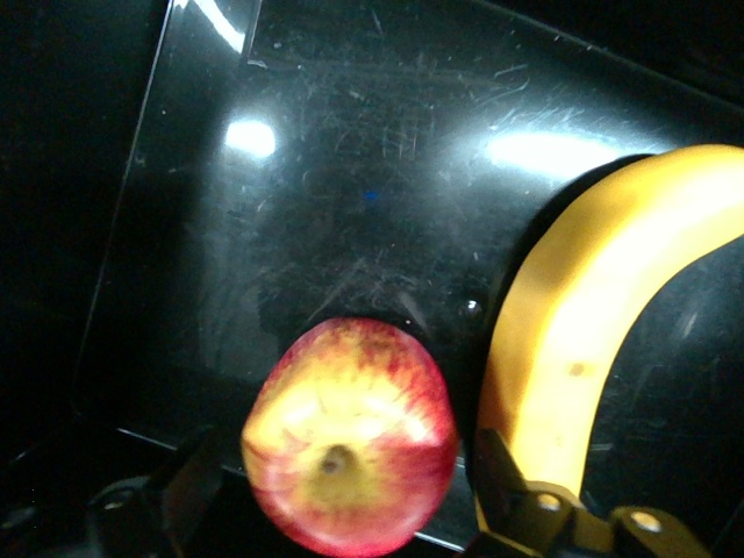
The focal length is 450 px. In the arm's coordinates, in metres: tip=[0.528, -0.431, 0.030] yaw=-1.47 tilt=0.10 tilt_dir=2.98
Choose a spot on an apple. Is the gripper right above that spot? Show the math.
Apple: at (348, 437)
Spot straight below the gripper: (347, 454)
Gap right in the picture ≈ 0.004 m
Gap up in the picture ≈ 0.024 m
Picture right, in the arm's axes = (cos(yaw), sin(yaw)) = (cos(-1.47), sin(-1.47)) = (0.101, -0.995)
Picture up, in the arm's axes = (-sin(yaw), cos(yaw)) = (0.995, 0.101)
Move = gap right × picture right + gap up × picture up = 0.004 × (0.101, -0.995) + 0.024 × (0.995, 0.101) = (0.024, -0.002) m
New position = tip + move = (0.528, -0.431) + (0.024, -0.002) = (0.552, -0.433) m
Distance to move = √(0.024² + (-0.002)²) = 0.024 m
Lined up (within 0.02 m)? 0.024 ≥ 0.02, so no
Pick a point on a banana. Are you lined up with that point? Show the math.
Banana: at (581, 338)
Spot straight below the gripper: (347, 454)
Gap right in the picture ≈ 0.079 m
Gap up in the picture ≈ 0.046 m
Picture right, in the arm's axes = (cos(yaw), sin(yaw)) = (cos(-1.47), sin(-1.47)) = (0.101, -0.995)
Picture up, in the arm's axes = (-sin(yaw), cos(yaw)) = (0.995, 0.101)
Move = gap right × picture right + gap up × picture up = 0.079 × (0.101, -0.995) + 0.046 × (0.995, 0.101) = (0.054, -0.074) m
New position = tip + move = (0.528, -0.431) + (0.054, -0.074) = (0.582, -0.505) m
Distance to move = √(0.054² + (-0.074)²) = 0.092 m
Lined up (within 0.02 m)? 0.092 ≥ 0.02, so no
